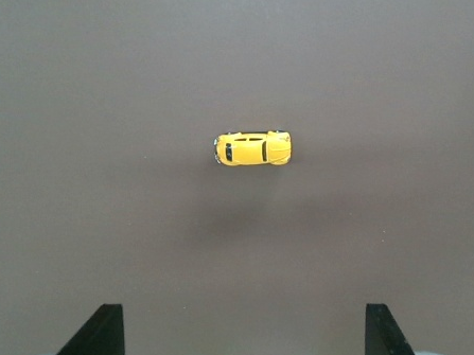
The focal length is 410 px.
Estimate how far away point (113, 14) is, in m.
0.561
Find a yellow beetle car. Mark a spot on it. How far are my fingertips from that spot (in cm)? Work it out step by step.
Where the fingertips would meet: pixel (245, 310), depth ≈ 16.4 cm
Yellow beetle car: pixel (248, 147), depth ≈ 57.2 cm
Ahead = object depth − fingertip depth = 57.2 − 16.4 = 40.8 cm
Right of the fingertips ≈ -2.1 cm
Down from the fingertips ≈ -7.2 cm
Straight-line distance = √(ahead² + right² + down²) = √(40.8² + (-2.1)² + (-7.2)²) = 41.5 cm
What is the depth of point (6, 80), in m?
0.582
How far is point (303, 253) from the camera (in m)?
0.645
